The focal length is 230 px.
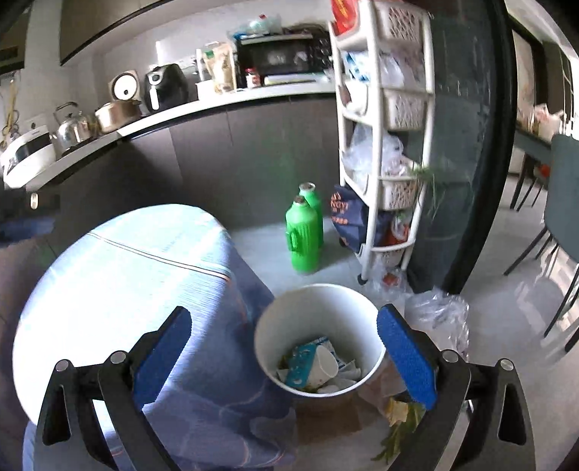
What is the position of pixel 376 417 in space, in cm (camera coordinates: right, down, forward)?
(21.9, 44.5, 41.7)

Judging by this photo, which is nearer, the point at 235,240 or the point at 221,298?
the point at 221,298

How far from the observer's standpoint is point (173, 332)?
88 millimetres

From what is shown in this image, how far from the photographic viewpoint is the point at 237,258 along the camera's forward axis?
1.132 ft

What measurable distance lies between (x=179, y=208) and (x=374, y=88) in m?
0.597

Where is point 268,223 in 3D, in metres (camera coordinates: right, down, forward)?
(-0.124, -0.067, 1.349)

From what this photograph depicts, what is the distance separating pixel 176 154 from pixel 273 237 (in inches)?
27.46

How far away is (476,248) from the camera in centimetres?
55.3

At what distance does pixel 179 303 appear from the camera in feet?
0.866

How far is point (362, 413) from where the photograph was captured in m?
0.394

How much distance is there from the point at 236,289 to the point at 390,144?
2.415ft

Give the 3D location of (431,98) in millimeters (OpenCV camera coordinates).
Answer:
(434, -427, 527)

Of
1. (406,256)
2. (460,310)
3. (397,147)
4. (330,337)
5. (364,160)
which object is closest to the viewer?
(330,337)

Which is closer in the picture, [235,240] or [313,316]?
[313,316]

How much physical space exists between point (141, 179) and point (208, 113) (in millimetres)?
527

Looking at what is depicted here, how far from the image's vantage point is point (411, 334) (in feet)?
0.263

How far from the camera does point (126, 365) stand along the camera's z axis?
2.28 inches

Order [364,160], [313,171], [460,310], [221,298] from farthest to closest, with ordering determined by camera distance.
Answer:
[313,171]
[364,160]
[460,310]
[221,298]

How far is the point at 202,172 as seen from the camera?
1.122 metres

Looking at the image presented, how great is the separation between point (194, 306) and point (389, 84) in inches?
26.96

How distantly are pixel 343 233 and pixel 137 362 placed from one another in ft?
3.085

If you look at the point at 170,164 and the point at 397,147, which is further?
the point at 170,164

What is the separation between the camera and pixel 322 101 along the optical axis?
982 millimetres
